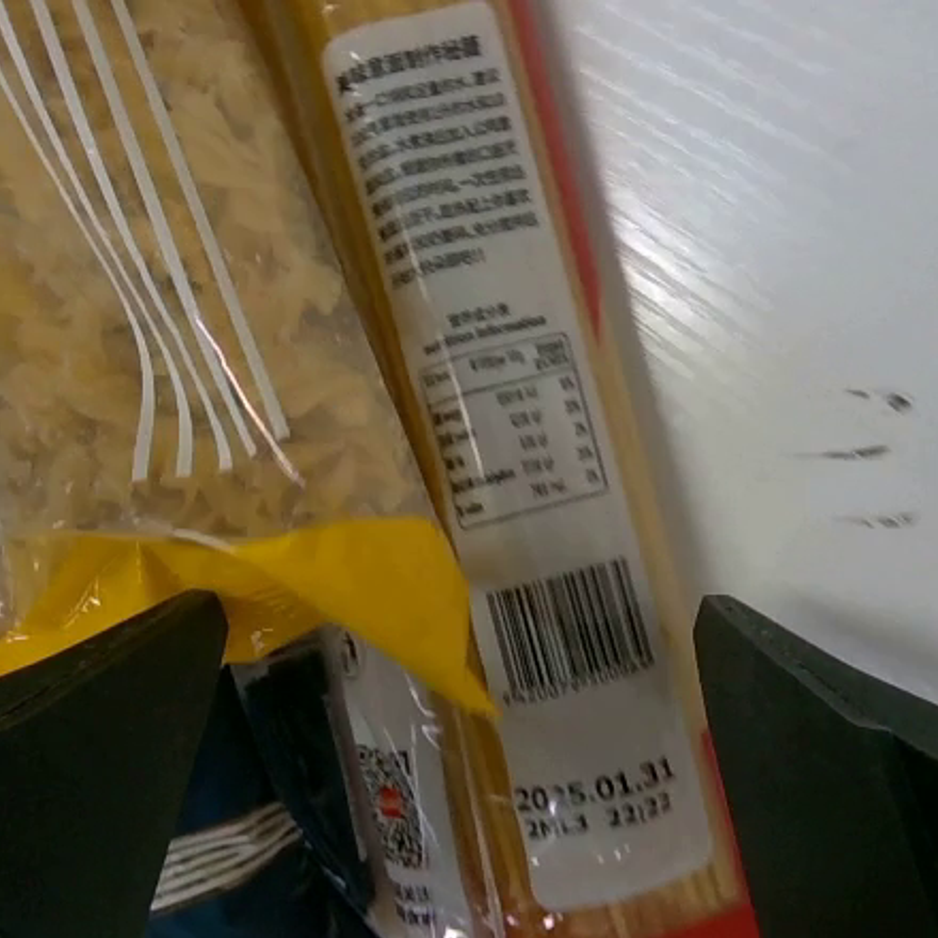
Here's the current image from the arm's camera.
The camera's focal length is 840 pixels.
Q1. Turn this picture through a half turn: is the yellow bag @ column 43, row 427 then on the right or left of it?
[A] left
[B] right
A1. B

Q2. If this photo were printed on thin paper and viewed from the back against a light, which side would the yellow bag @ column 43, row 427 be on, right or left?
[A] left
[B] right
A2. B

